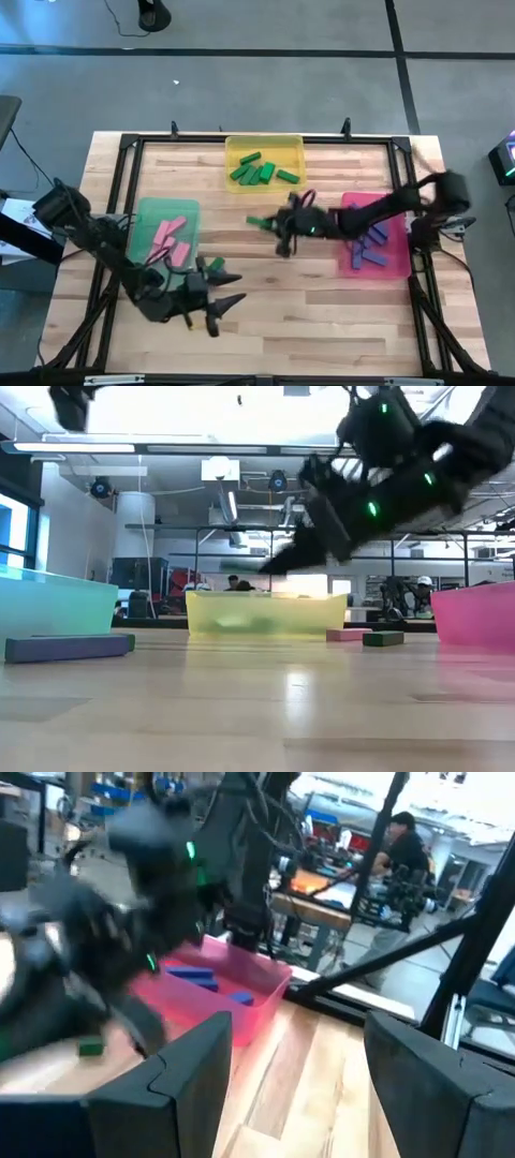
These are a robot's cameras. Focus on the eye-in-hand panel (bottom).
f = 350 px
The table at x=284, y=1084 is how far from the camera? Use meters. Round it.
0.42
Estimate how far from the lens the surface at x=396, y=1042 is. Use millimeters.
83
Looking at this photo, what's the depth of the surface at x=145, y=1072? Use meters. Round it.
0.07
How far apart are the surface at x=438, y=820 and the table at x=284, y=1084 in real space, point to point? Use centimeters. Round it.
379
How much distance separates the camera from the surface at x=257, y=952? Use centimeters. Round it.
64
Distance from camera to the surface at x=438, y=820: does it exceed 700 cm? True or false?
false
